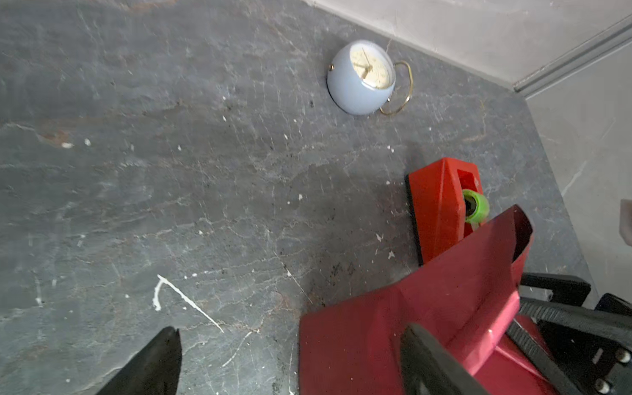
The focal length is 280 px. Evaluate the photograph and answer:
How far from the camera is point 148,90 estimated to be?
0.261 m

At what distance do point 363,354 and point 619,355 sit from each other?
145mm

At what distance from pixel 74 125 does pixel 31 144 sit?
0.032 meters

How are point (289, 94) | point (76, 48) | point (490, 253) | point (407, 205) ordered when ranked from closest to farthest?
point (490, 253) < point (76, 48) < point (289, 94) < point (407, 205)

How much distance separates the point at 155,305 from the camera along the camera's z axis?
0.718 feet

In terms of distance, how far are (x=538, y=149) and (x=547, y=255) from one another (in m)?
0.238

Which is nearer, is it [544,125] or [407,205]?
[407,205]

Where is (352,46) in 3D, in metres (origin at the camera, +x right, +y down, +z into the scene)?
(0.046, -0.182, 0.360)

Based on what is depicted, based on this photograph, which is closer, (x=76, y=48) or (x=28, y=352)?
(x=28, y=352)

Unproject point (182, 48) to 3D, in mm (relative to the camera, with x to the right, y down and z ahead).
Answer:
(-147, -153, 291)

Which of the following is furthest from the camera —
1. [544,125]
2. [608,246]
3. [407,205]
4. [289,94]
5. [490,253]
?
[544,125]

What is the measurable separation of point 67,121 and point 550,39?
833mm

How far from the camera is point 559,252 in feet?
1.846

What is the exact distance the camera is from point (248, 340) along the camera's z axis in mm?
248

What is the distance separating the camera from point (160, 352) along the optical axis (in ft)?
0.261

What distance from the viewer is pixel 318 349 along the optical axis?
0.235m

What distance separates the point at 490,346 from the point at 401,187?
28.4 cm

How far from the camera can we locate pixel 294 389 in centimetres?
25.7

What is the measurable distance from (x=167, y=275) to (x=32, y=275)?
0.289ft

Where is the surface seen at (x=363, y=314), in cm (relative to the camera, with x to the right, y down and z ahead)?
(3.1, 7.4, 20.0)

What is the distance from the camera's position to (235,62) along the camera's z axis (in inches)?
12.63

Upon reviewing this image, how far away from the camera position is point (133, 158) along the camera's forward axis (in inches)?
9.36

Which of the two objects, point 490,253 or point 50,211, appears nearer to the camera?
point 490,253
